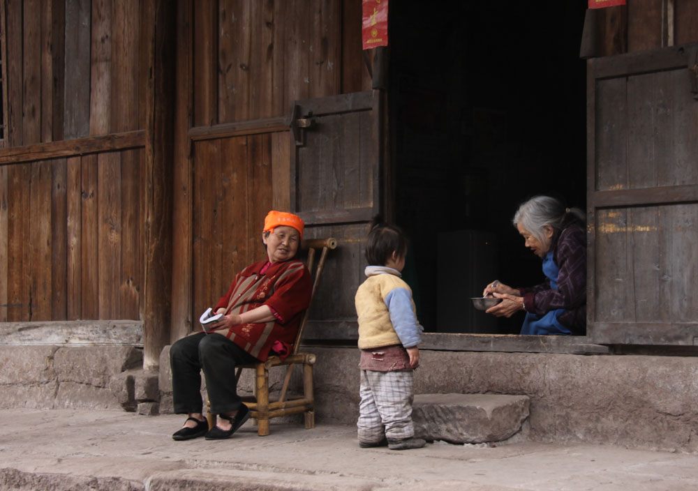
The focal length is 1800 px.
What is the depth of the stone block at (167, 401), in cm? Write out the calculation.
Opposite edges: (170, 391), (170, 414)
Actual span ≈ 14.8 cm
Apparent span = 414 - 391 = 23 px
Distance from the camera = focal length × actual span / apparent span = 1800 × 14.8 / 23 = 1158.3 cm
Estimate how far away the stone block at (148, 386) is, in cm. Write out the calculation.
Opposite edges: (146, 370), (146, 401)
Actual span ≈ 21.0 cm
Apparent span = 401 - 370 = 31 px
Distance from the camera = focal length × actual span / apparent span = 1800 × 21.0 / 31 = 1219.4 cm
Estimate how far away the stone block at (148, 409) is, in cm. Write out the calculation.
Opposite edges: (136, 408), (159, 408)
Actual span ≈ 15.0 cm
Apparent span = 159 - 136 = 23 px
Distance from the camera = focal length × actual span / apparent span = 1800 × 15.0 / 23 = 1173.9 cm
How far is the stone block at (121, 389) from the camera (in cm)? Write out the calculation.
Opposite edges: (124, 372), (126, 411)
Actual span ≈ 27.0 cm
Apparent span = √((126 - 124)² + (411 - 372)²) = 39 px
Distance from the camera = focal length × actual span / apparent span = 1800 × 27.0 / 39 = 1246.2 cm
